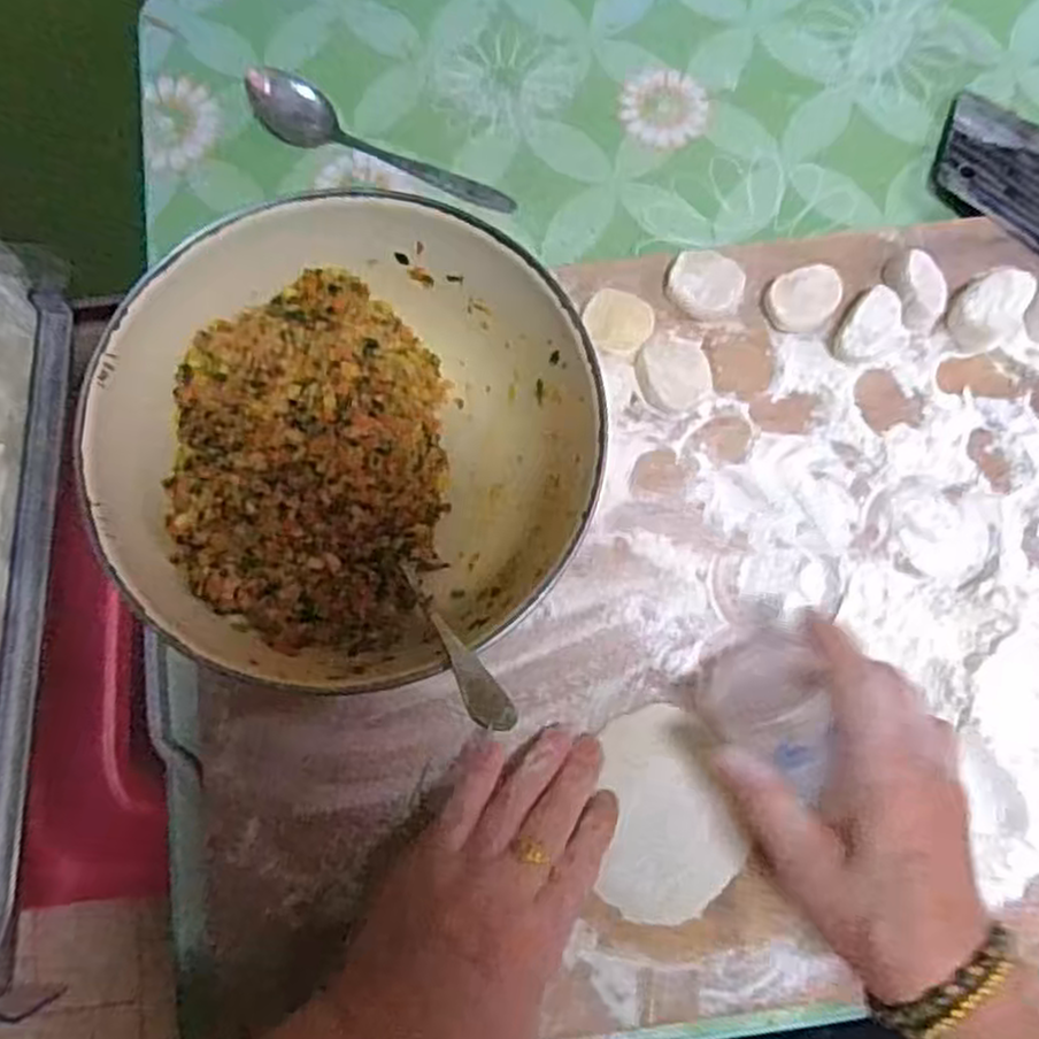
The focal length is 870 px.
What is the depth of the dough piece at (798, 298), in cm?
43.7
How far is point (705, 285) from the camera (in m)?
0.43
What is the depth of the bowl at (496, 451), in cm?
38.1
